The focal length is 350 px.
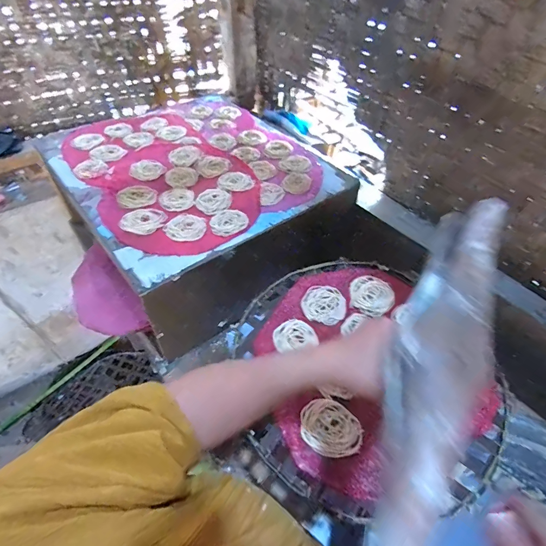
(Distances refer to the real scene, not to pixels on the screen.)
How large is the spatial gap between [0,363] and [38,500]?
4.661 feet

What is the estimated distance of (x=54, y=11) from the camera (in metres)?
0.933

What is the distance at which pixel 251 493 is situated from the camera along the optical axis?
342 millimetres

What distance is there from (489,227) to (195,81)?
1.218 m

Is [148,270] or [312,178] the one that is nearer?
[148,270]

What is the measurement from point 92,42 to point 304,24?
0.619 meters

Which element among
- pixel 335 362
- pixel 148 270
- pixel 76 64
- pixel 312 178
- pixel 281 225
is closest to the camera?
pixel 335 362

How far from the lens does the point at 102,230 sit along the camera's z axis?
24.69 inches

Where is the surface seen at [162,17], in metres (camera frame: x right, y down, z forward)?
(-0.341, -0.790, 1.065)

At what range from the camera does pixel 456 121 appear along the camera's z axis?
736 mm

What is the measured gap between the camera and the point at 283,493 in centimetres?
56.9

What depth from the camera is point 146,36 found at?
1.073m

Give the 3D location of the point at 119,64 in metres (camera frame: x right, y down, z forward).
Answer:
(-0.479, -0.652, 1.079)

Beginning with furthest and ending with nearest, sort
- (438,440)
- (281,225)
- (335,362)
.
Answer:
(281,225) > (335,362) > (438,440)

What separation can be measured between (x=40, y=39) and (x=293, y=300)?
103.1 cm

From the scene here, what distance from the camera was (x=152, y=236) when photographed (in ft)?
2.063

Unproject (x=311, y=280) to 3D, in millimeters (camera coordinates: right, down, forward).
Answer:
(67, 14, 605)

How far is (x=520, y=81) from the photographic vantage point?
0.598 m

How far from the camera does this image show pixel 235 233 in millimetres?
646

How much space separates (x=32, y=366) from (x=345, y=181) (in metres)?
1.422

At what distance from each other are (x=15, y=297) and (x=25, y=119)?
570 mm

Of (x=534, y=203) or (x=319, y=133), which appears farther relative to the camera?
(x=319, y=133)

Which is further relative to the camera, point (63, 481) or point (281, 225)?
point (281, 225)
